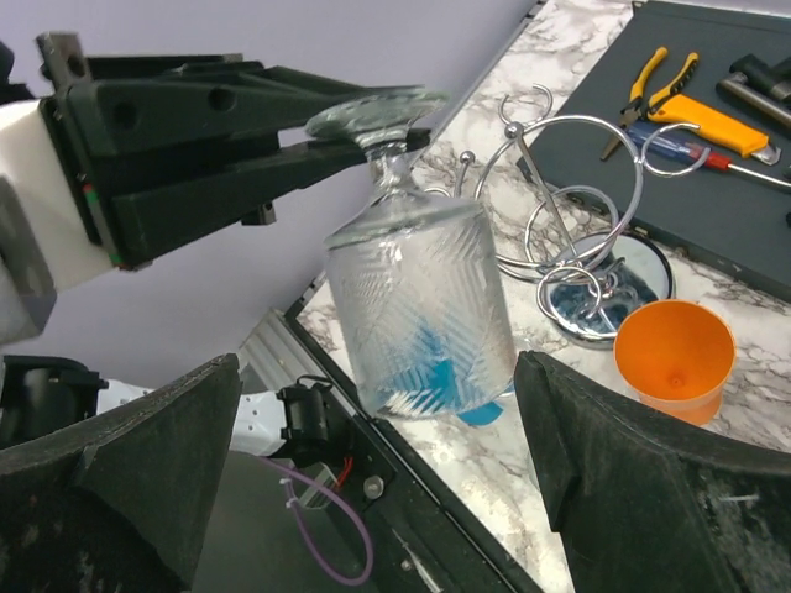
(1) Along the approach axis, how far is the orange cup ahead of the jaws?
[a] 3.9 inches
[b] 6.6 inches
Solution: b
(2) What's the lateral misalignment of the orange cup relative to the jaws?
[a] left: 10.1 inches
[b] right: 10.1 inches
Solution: b
